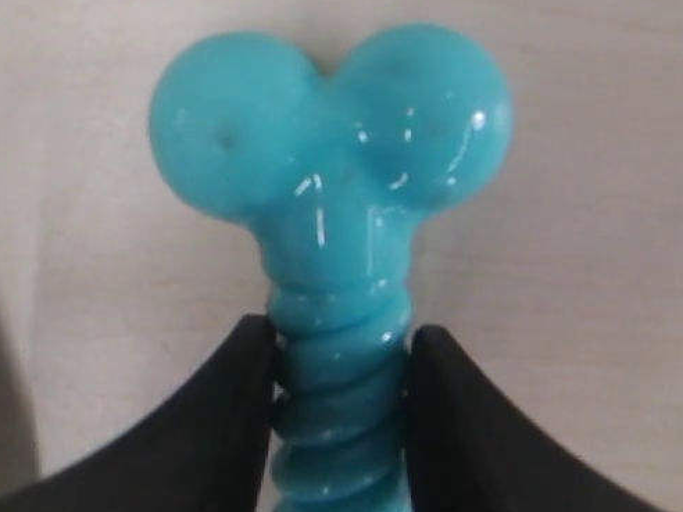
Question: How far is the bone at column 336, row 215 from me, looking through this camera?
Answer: Approx. 0.105 metres.

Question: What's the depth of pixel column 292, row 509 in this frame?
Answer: Approx. 0.120 metres.

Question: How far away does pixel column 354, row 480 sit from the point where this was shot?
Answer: Approx. 0.116 metres.

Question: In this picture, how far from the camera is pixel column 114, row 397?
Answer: Approx. 0.138 metres.

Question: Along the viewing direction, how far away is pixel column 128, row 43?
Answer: Approx. 0.121 metres.

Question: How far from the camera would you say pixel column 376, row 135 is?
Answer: Approx. 0.103 metres.

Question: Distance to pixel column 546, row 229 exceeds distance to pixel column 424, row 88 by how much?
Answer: Approx. 0.030 metres.

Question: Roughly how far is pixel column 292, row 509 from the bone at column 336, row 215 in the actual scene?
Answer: Approx. 0.052 metres.

